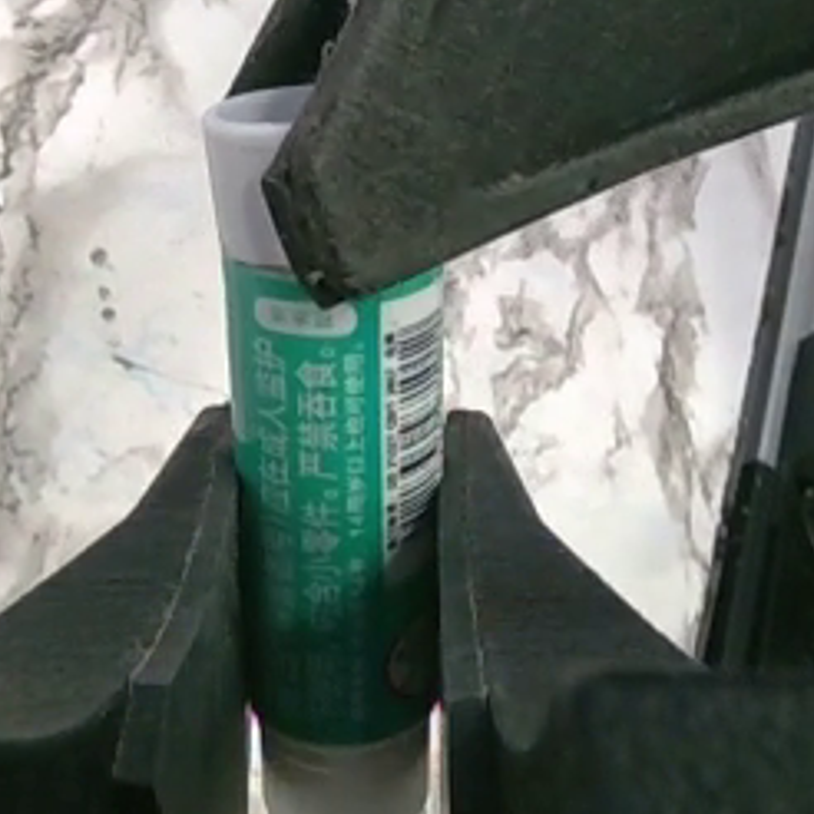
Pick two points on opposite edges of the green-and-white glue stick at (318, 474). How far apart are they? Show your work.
True size ≈ 1.7 cm
Edges: (242, 480), (436, 465)
Size in pixels = √((436 − 242)² + (480 − 465)²) = 195 px
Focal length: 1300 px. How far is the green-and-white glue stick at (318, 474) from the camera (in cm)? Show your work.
Depth = focal length × true size ÷ size in pixels = 1300 × 1.7 ÷ 195 = 11.3 cm
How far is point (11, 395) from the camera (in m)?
0.381
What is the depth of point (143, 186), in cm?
43.9
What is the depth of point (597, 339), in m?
0.550
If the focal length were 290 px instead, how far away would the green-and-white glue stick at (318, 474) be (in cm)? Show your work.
Depth = focal length × true size ÷ size in pixels = 290 × 1.7 ÷ 195 = 2.5 cm
